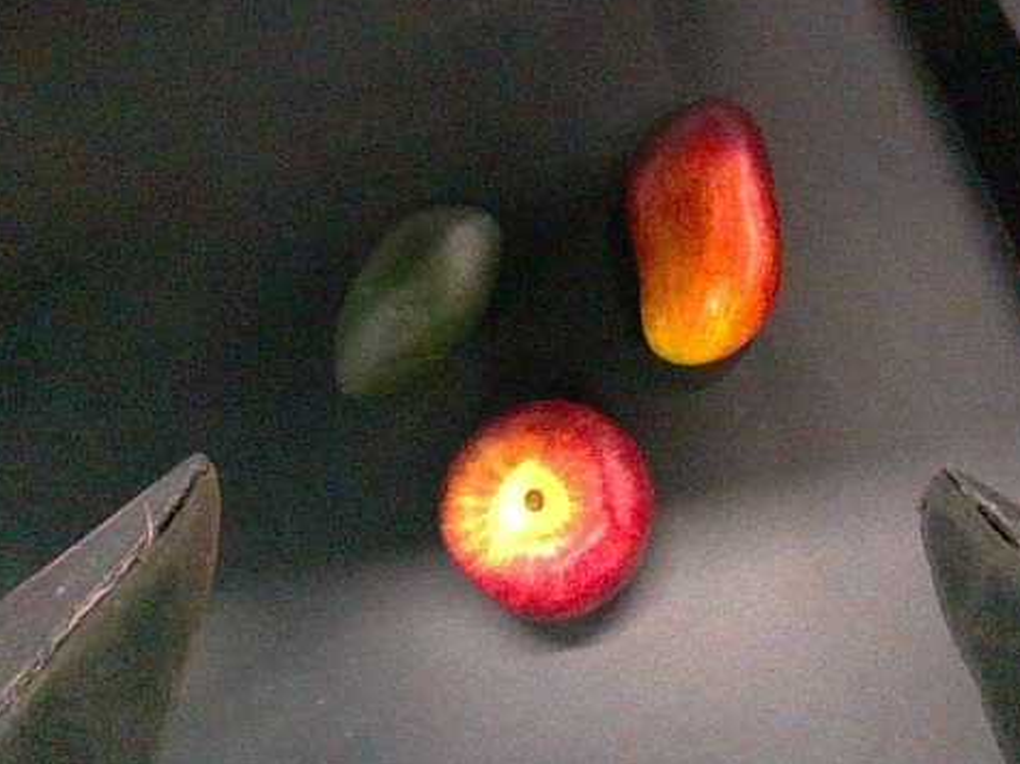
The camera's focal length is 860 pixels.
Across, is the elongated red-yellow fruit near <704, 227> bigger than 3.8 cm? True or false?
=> True
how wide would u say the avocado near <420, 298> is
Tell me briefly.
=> Probably around 5.2 cm.
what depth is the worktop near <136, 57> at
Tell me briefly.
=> The worktop near <136, 57> sits about 50.6 cm away.
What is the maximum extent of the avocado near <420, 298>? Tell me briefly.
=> around 9.8 cm
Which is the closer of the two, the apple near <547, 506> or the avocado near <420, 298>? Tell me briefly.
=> Pretty sure it's the apple.
